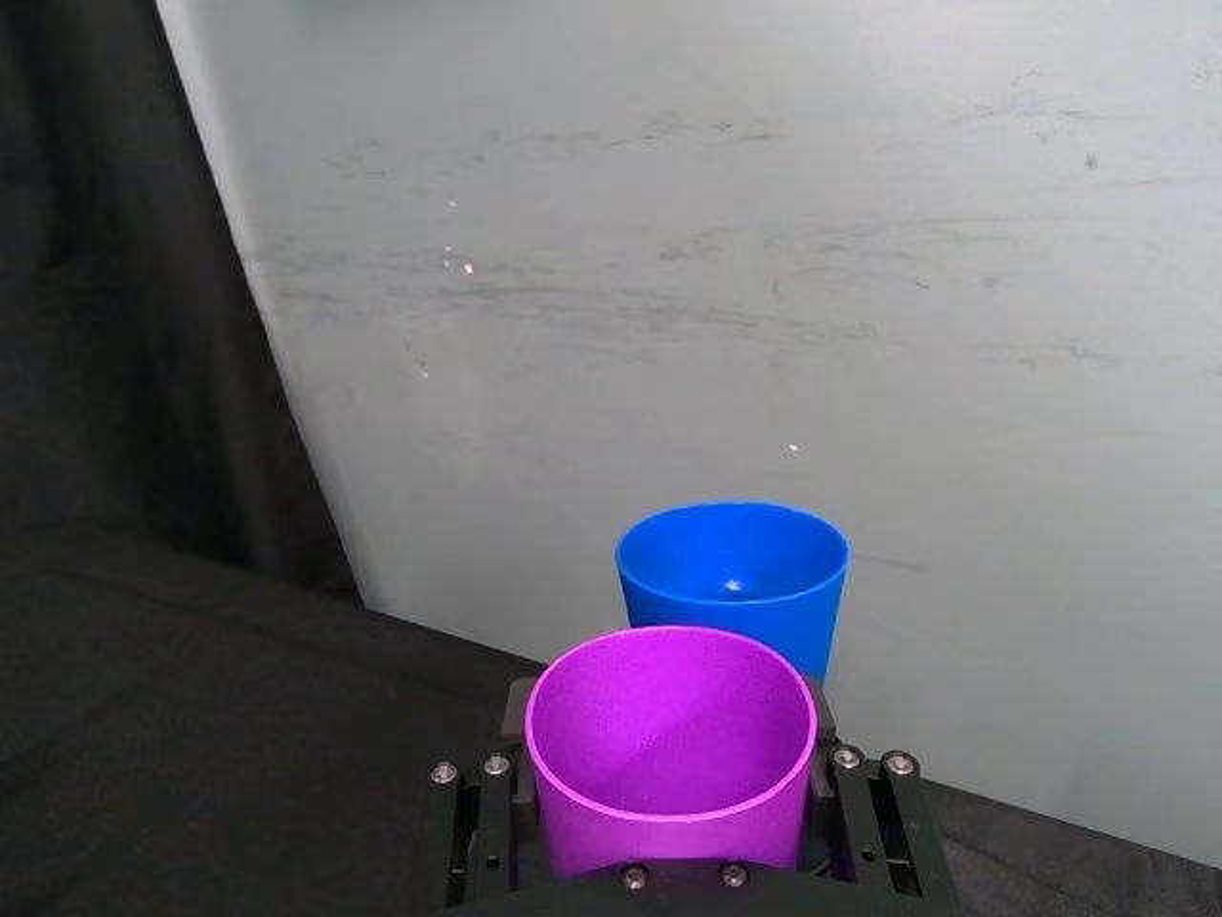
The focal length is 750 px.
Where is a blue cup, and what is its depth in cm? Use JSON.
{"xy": [736, 566], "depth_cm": 21.3}
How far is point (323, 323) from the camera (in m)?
0.87
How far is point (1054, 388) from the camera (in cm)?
49.6
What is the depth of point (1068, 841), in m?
0.31
